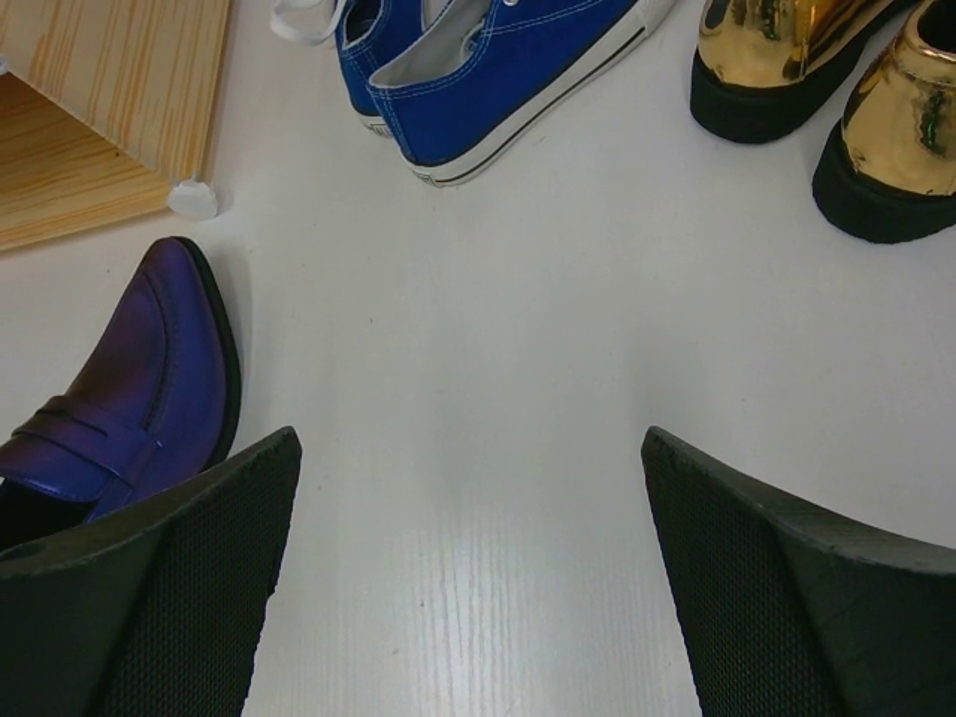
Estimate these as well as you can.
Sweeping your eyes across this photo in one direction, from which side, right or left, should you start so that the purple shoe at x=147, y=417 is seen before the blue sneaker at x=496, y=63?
left
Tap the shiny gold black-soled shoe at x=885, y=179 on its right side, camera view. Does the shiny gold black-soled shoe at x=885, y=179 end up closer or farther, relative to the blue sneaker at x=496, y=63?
closer
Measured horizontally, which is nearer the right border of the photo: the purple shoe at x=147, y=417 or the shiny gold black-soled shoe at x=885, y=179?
the shiny gold black-soled shoe
